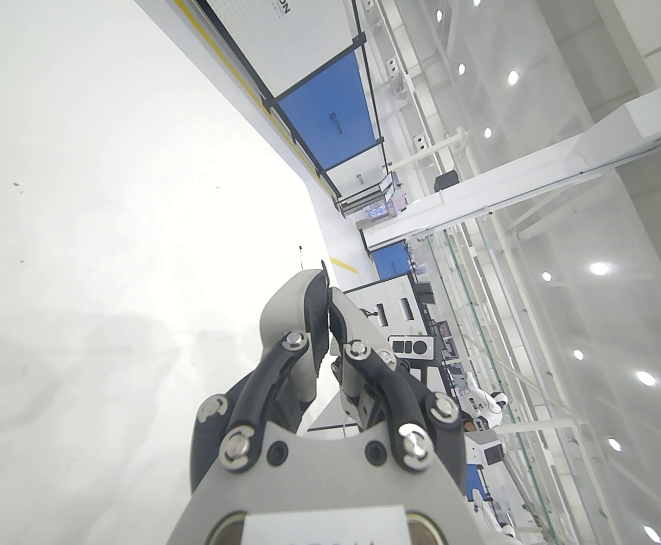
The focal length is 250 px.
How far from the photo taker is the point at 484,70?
308.5 centimetres

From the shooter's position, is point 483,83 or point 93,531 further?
point 483,83

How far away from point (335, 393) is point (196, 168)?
1.467 ft

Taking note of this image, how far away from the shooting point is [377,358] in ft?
0.276

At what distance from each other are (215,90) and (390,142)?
4408 mm

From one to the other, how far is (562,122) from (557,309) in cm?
247.1

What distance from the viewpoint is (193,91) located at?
0.341m

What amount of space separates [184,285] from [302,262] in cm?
32.3

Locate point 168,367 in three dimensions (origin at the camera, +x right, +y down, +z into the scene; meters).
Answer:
(-0.128, 0.066, 0.193)

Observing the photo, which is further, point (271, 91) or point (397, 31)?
point (397, 31)

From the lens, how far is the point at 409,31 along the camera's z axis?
3680mm

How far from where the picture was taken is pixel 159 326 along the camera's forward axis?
0.648 ft

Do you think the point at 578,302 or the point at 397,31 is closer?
the point at 578,302

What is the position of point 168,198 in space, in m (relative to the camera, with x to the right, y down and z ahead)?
(-0.164, -0.093, 0.247)

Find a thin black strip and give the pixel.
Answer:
(323, 268)

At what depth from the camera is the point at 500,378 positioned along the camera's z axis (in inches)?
168.37

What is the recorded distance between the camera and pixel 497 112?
3137mm

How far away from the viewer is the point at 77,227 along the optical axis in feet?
0.535
